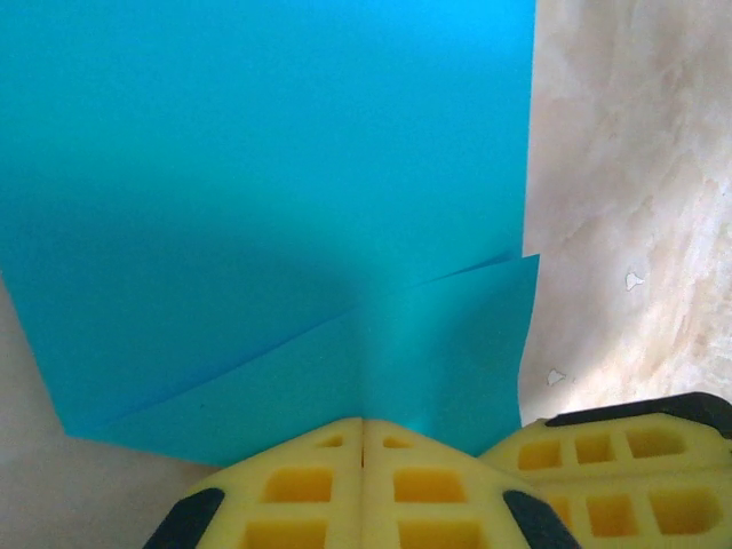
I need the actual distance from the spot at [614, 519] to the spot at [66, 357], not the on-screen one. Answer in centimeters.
9.7 cm.
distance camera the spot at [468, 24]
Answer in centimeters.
8.5 cm.
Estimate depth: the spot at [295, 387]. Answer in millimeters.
80 mm.
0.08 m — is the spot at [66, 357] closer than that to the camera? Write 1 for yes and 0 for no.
1
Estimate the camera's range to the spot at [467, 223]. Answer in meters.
0.099 m.
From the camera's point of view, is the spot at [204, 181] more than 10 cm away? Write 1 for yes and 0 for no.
0
